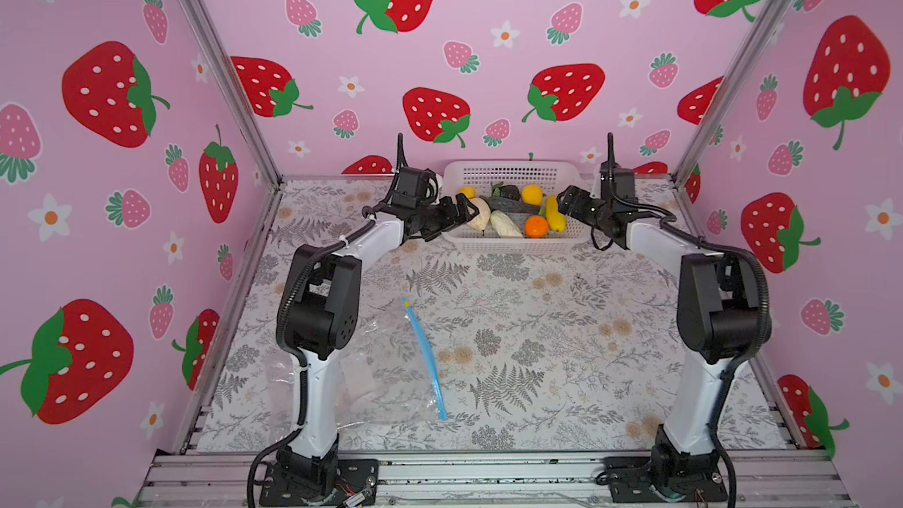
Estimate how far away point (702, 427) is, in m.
0.62
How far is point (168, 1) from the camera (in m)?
0.83
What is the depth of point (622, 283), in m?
1.02
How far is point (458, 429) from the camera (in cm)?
81.5
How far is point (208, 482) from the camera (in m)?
0.77
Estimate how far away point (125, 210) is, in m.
0.71
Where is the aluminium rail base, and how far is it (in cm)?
(183, 497), 74.7 cm
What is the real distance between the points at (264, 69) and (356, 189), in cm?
37.9
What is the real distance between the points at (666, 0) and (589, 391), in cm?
83.1
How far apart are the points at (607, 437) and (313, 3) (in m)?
1.06
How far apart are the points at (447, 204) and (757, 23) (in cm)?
77.8
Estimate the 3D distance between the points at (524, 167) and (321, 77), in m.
0.56
